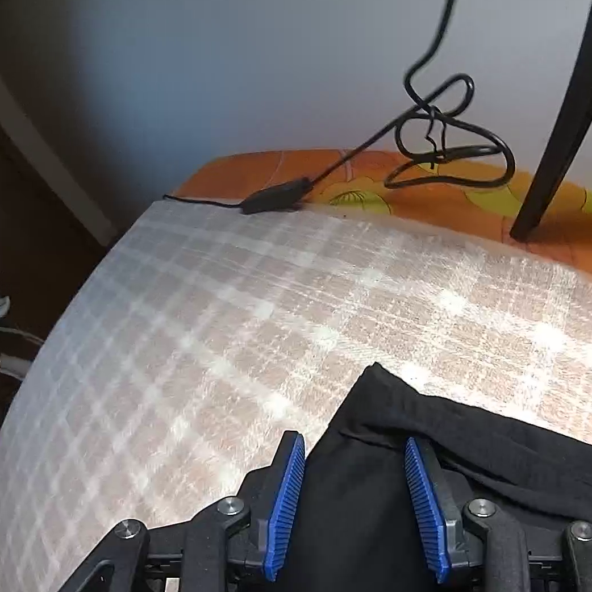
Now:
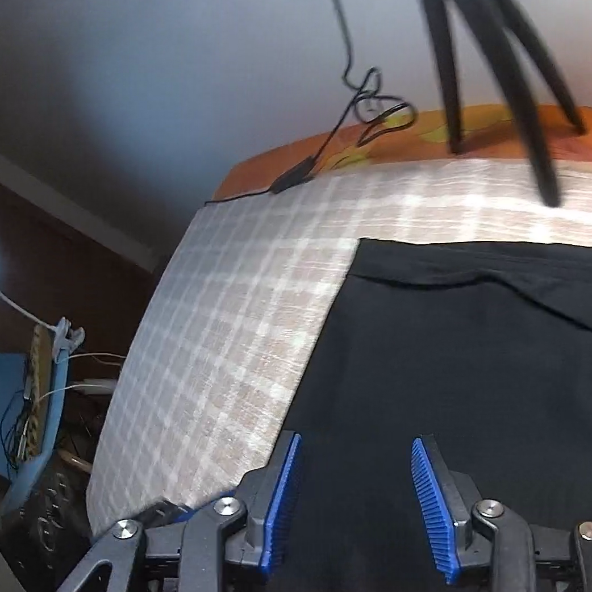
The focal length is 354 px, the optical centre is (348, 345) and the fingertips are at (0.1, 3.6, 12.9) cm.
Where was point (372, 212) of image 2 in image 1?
[382, 297]
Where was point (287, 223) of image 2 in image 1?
[248, 266]
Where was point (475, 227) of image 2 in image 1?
[544, 386]
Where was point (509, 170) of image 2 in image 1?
out of view
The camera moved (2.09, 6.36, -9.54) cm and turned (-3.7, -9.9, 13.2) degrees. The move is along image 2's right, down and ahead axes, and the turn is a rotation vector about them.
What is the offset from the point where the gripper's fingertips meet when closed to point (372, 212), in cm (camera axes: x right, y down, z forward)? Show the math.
Same point in image 1: (382, 297)
Lens distortion: small
With the camera's turn undone = (382, 297) rotated by (3.7, 9.9, -13.2) degrees = (430, 258)
Shift in x = 430 - 372 = 58 px
Pixels from centre = 430 - 348 = 82 px
Depth = (focal length * move right - pixels from centre * move ahead) / shift = (354 * 2.09 - 82 * (-9.54)) / 58 = (739.86 - (-782.28)) / 58 = 1522.14 / 58 = 26.2 cm
Right of the camera ~ 1.9 cm
Down from the camera ~ -10.4 cm
Offset = (right, down, depth) - fingertips = (1.9, -10.4, 26.2) - (0.1, 3.6, 12.9) = (1.8, -14.0, 13.3) cm
Between the fingers? no
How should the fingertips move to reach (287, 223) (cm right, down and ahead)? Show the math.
Same point in image 1: (248, 266)
Lens distortion: too large to triangulate
Depth by eye ~ 33.1 cm
Right of the camera ~ -6.1 cm
Down from the camera ~ -12.0 cm
Offset = (right, down, depth) - fingertips = (-6.1, -12.0, 33.1) - (0.1, 3.6, 12.9) = (-6.2, -15.6, 20.2) cm
Between the fingers? no
